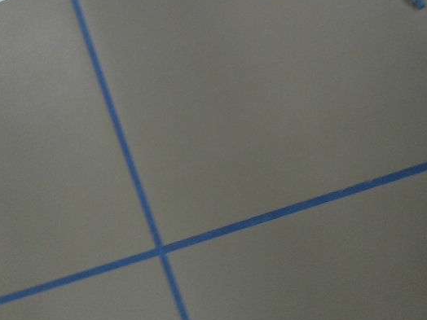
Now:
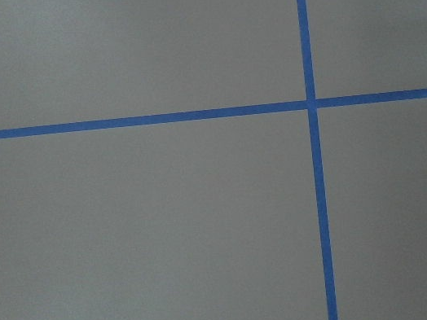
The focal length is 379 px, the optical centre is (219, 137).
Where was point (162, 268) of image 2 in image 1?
out of view
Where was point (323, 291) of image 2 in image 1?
out of view
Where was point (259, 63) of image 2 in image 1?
[109, 223]
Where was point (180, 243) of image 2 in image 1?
out of view
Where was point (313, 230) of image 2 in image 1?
out of view
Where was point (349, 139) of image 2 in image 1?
[199, 275]
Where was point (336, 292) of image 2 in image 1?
out of view
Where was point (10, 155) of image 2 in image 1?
out of view
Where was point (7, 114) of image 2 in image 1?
out of view
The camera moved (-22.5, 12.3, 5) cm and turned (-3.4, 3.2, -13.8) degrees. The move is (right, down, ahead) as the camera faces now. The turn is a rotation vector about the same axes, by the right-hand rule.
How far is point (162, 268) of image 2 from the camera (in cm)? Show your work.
Match in image 1: out of view, so can't triangulate
Depth: about 41.8 cm
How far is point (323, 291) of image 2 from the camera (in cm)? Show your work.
Match in image 1: out of view, so can't triangulate
Depth: about 40.6 cm
